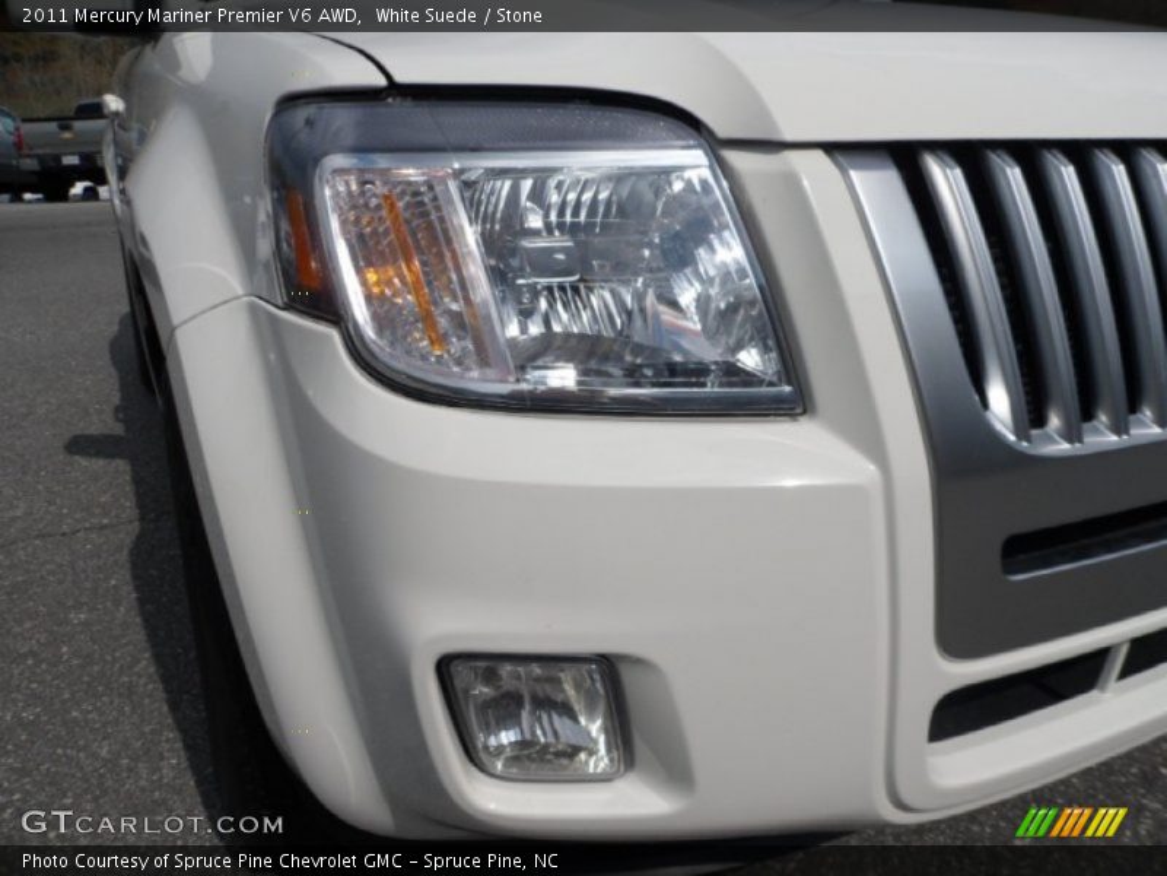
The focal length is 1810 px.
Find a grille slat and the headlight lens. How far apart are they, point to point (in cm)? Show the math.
Grille slat: pixel (979, 291), depth: about 138.5 cm
Headlight lens: pixel (531, 257), depth: about 136.7 cm
Difference in the image plane: about 34.4 cm
Depth difference = 138.5 - 136.7 = 1.8 cm
Distance = sqrt(difference in the image plane^2 + depth difference^2) = sqrt(34.4^2 + 1.8^2) = 34.4 cm
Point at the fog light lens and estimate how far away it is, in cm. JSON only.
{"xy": [537, 717], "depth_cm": 136.7}
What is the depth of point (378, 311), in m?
1.35
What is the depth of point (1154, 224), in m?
1.49
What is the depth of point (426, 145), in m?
1.36
